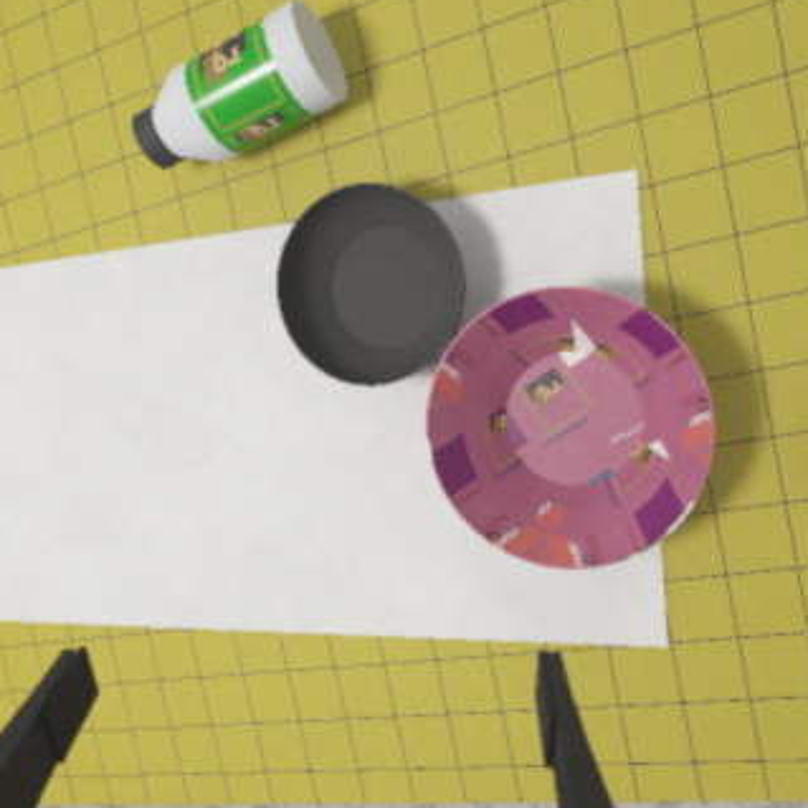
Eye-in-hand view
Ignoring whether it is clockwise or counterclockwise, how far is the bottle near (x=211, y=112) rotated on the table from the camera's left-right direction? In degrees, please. 20
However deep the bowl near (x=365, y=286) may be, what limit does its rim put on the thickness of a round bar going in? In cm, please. 9.4
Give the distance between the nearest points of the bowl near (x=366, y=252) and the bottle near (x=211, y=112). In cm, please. 4.2
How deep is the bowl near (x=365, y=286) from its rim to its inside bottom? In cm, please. 2.7
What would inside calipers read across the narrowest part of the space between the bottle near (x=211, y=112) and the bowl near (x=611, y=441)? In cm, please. 12.8
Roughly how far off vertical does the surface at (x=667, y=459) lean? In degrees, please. 37
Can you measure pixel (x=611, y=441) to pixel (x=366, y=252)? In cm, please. 15.5
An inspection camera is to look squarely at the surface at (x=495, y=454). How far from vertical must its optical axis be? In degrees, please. 52
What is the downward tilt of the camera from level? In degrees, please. 69
